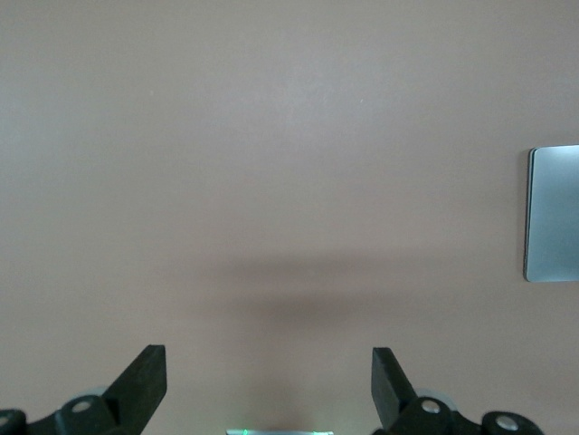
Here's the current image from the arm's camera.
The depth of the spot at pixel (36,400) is 655 mm.
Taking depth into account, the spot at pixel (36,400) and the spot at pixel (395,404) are 796 mm apart.
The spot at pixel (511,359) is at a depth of 578 mm.
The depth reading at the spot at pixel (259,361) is 611 mm.
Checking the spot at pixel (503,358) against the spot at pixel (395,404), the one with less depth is the spot at pixel (395,404).
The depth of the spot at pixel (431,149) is 538 mm.
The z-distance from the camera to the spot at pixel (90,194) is 588 mm.
